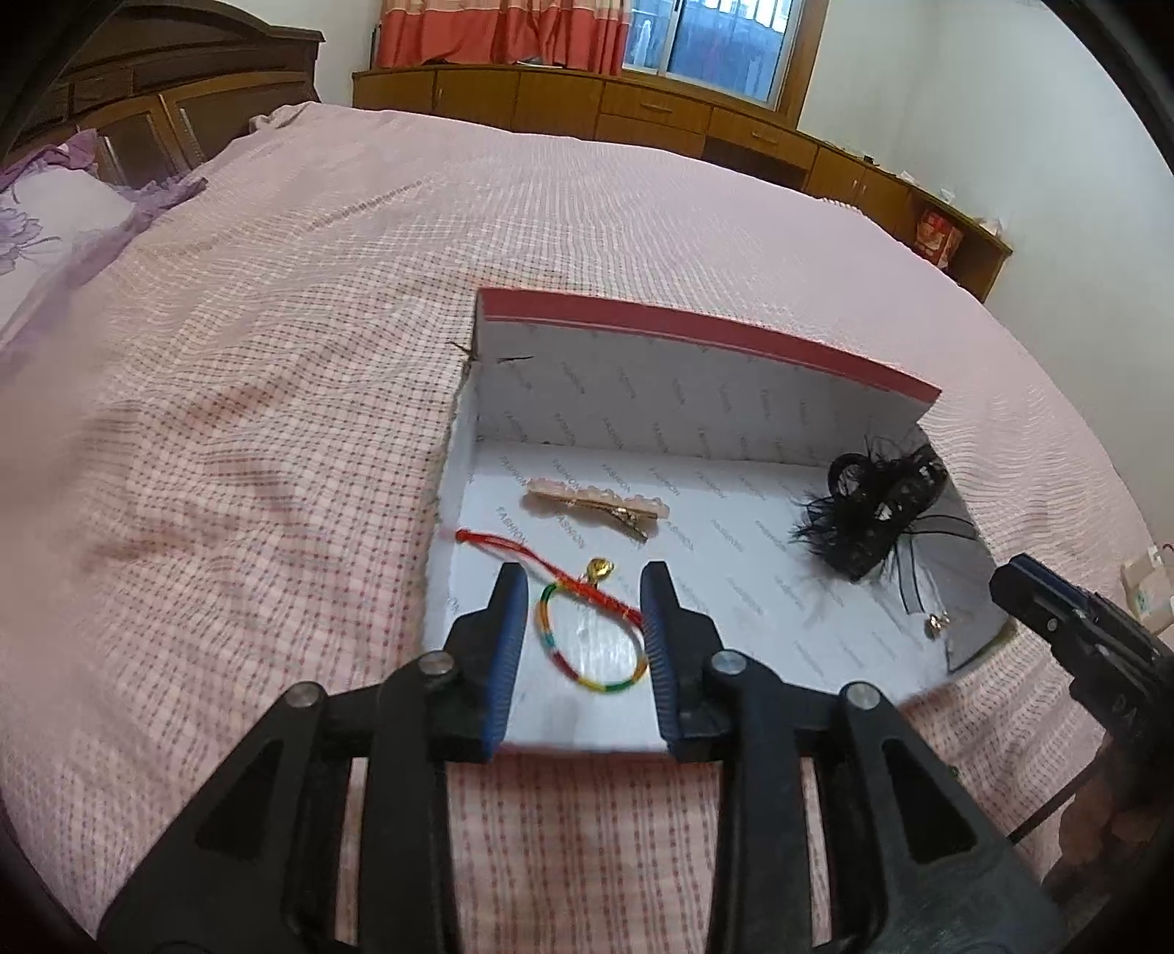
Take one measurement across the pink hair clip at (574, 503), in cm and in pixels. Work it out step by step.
Actual size ≈ 6.5 cm
Opposite edges: (527, 494), (659, 520)
Size in the image = sqrt((659 - 527)^2 + (520 - 494)^2) = 135 px
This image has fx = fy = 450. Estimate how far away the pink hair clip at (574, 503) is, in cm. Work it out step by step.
Depth = focal length * actual size / size in the image = 450 * 6.5 / 135 = 21.7 cm
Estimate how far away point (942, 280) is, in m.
0.829
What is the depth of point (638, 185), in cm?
66.0
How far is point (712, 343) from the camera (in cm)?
20.0
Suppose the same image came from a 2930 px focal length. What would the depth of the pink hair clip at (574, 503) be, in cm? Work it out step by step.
Depth = focal length * actual size / size in the image = 2930 * 6.5 / 135 = 141.1 cm
